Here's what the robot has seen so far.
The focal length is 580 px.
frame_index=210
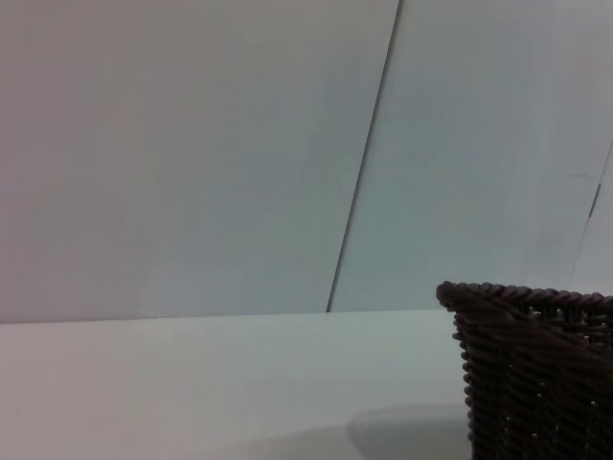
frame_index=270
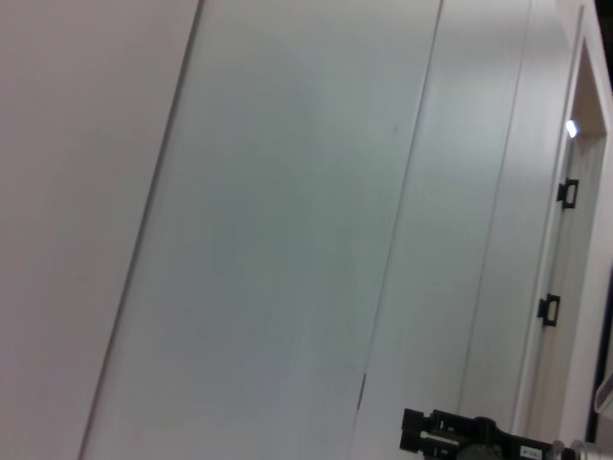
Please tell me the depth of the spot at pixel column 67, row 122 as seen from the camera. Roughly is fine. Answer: 38 centimetres
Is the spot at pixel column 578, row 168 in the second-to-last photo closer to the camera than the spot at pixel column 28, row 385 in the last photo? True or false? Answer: false
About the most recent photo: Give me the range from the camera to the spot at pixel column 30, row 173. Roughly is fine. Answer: 36 centimetres
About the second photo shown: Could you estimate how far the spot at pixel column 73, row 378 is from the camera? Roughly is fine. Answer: 41 centimetres
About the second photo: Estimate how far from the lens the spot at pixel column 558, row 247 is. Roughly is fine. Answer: 149 centimetres
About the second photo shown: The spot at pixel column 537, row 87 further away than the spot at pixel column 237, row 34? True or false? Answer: true
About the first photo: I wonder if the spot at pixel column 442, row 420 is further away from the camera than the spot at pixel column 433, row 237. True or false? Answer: false
